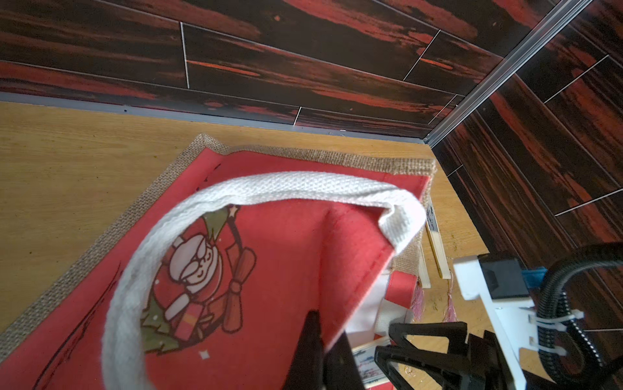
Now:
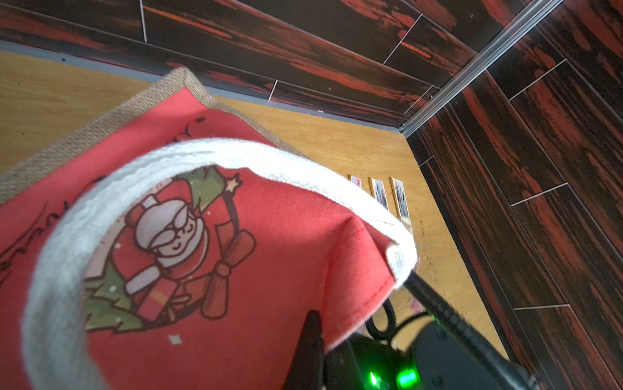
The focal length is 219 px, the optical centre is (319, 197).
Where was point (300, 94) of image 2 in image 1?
[322, 116]
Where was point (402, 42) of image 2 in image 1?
[421, 58]
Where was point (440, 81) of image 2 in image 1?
[464, 89]
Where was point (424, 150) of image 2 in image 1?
[451, 160]
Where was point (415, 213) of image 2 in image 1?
[446, 227]
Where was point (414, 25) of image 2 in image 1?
[433, 41]
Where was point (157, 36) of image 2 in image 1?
[197, 82]
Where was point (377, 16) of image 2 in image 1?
[394, 38]
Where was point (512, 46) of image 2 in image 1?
[543, 47]
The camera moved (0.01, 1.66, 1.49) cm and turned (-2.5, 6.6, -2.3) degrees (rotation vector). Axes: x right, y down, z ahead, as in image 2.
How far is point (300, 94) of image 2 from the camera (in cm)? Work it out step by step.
Match in image 1: (322, 116)
Lens distortion: small, but non-square pixels can throw off triangulation
Estimated depth ≈ 51.3 cm
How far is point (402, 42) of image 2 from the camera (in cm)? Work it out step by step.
Match in image 1: (421, 58)
Lens distortion: small, but non-square pixels can throw off triangulation
Estimated depth ≈ 46.3 cm
